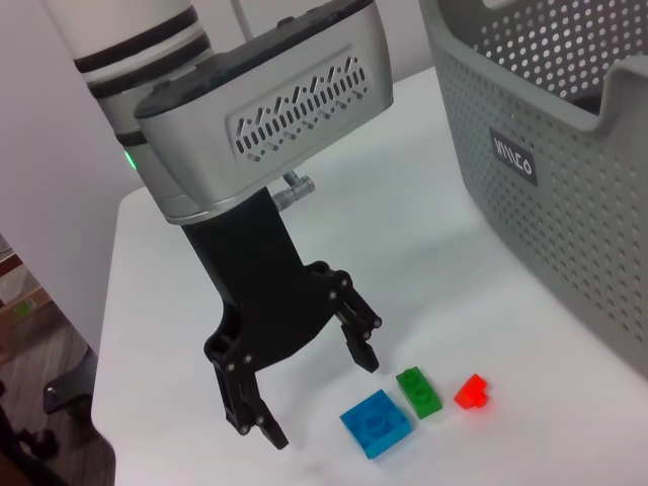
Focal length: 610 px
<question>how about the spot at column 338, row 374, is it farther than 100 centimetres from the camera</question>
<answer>no</answer>
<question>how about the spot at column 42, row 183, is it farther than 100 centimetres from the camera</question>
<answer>no</answer>
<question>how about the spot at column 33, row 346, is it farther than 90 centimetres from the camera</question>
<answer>yes</answer>
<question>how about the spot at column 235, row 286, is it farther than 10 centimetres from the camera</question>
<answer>yes</answer>
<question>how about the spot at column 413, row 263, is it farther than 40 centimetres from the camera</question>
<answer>yes</answer>
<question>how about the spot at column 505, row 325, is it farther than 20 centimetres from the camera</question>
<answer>yes</answer>
